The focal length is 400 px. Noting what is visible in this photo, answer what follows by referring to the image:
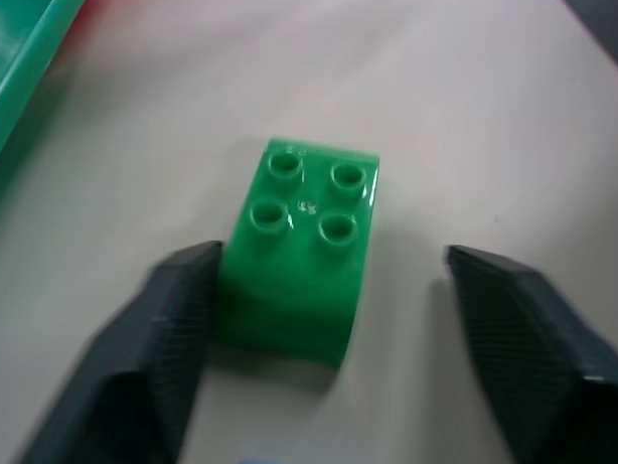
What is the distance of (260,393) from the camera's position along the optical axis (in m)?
0.09

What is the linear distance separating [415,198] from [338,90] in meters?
0.06

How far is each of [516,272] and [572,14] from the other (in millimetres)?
163

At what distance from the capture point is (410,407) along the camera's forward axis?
0.09m

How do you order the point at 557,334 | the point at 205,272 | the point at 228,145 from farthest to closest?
the point at 228,145 > the point at 205,272 > the point at 557,334

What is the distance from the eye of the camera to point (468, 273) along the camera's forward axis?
0.10 m

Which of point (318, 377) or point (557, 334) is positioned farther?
point (318, 377)

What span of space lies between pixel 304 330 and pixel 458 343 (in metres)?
0.04

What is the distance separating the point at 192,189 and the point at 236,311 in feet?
0.16

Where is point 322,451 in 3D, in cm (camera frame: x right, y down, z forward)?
(0.3, 4.6, 8.3)

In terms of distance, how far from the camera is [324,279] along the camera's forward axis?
3.31 inches

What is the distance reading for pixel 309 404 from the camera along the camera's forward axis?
0.09m

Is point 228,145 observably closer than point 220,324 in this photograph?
No

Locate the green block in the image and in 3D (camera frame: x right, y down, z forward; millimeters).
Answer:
(303, 241), at (-1, 2, 89)

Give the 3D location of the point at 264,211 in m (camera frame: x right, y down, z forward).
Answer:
(-0.010, -0.005, 0.091)

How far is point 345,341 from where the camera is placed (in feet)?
0.28

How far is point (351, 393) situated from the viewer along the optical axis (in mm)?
89

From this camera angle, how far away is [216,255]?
0.302ft
